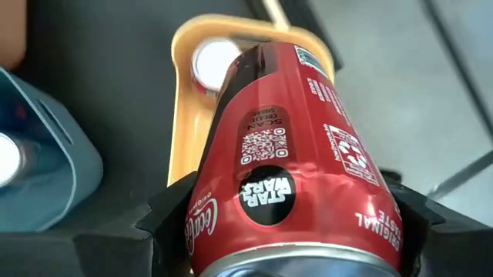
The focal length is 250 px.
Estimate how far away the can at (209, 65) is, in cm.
28.0
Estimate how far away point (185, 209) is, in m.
0.079
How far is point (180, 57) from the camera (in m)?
0.286
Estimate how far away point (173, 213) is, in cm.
7.2
